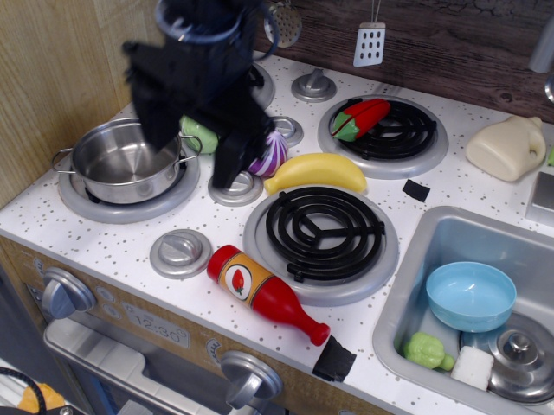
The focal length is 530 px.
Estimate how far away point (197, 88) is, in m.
0.28
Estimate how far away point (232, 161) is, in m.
0.30
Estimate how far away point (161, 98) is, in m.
0.32
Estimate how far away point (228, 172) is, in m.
0.31
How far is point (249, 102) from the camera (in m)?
0.29
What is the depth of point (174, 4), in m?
0.25
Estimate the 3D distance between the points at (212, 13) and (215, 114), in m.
0.07
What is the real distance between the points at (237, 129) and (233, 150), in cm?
1.2
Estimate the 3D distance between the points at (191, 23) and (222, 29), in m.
0.01
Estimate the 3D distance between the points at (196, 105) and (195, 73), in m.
0.04
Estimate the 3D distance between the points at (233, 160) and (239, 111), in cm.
2.9
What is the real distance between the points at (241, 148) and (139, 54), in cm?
8.1
